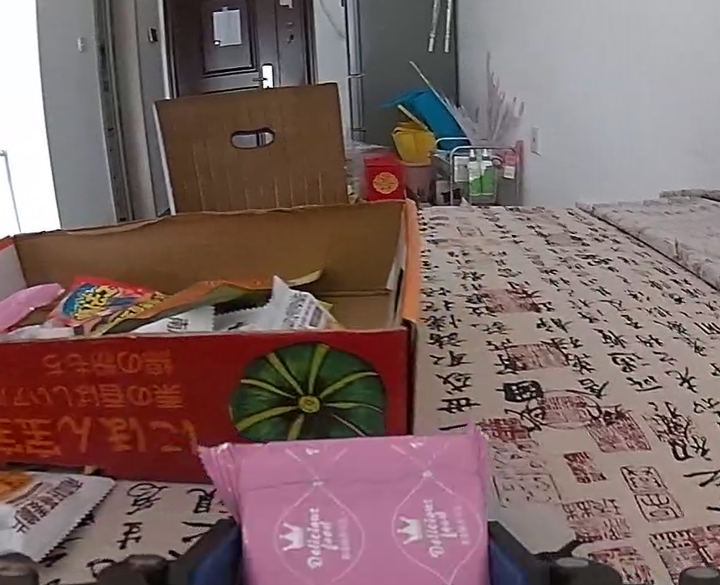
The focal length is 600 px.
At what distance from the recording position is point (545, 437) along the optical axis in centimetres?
25.7

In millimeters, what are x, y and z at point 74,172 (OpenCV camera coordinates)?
(-1459, -662, 2836)

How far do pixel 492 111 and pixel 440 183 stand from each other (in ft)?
1.348

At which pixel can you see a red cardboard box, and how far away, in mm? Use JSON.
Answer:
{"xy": [115, 405], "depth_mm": 221}

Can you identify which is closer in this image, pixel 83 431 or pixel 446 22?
pixel 83 431

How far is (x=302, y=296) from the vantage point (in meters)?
0.271

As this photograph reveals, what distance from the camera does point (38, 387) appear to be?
22.1 cm

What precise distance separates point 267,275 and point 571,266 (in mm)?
255

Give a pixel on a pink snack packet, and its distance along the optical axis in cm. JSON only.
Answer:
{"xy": [362, 536], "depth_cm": 12.1}

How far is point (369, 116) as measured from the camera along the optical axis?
3020mm

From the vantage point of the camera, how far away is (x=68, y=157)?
2.766 metres

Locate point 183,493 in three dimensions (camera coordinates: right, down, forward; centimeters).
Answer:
(-7.3, 8.1, 23.1)

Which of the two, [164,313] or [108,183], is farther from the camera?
[108,183]

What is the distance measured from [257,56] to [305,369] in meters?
4.771

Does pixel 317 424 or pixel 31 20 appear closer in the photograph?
pixel 317 424

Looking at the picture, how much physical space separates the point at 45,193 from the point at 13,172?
0.206 m

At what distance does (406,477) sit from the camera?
0.133m

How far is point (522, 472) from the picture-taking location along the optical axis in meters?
0.234

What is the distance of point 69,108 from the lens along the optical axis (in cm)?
276.0
